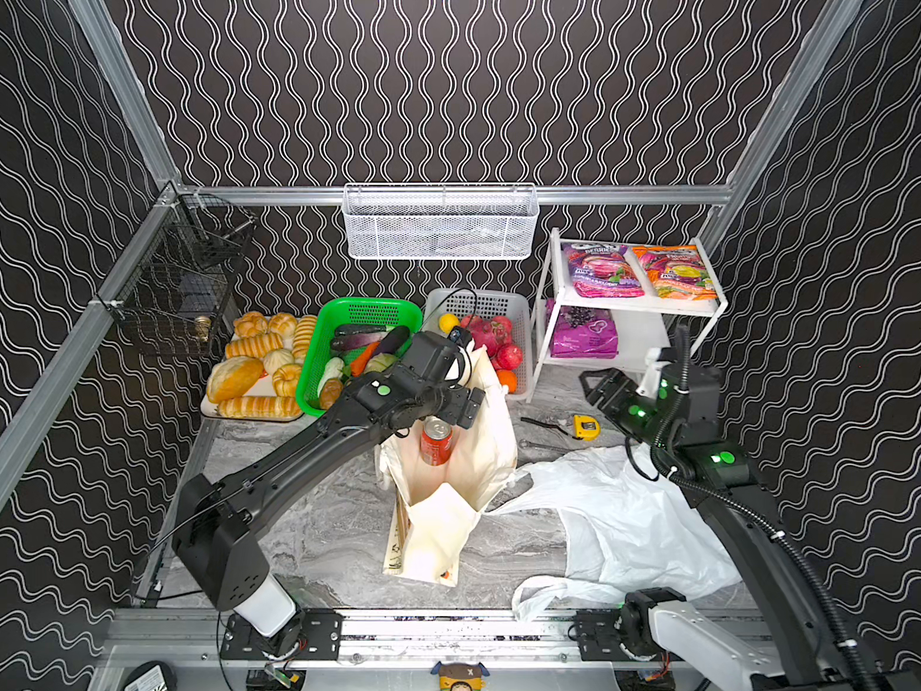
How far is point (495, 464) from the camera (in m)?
0.747
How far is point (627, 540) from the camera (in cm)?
86.1
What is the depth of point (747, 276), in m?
0.914
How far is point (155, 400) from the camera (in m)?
0.901
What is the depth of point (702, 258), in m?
0.850
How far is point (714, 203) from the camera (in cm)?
96.5
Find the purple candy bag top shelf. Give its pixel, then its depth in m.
(599, 271), 0.810 m
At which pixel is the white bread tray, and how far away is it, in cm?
(264, 388), 109.7 cm
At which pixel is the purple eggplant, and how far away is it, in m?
(394, 336), 1.156 m
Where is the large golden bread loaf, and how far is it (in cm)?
(229, 378), 104.4 cm
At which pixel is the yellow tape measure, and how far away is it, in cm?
(586, 428), 100.0 cm
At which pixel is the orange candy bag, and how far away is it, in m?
(677, 273), 0.812 m
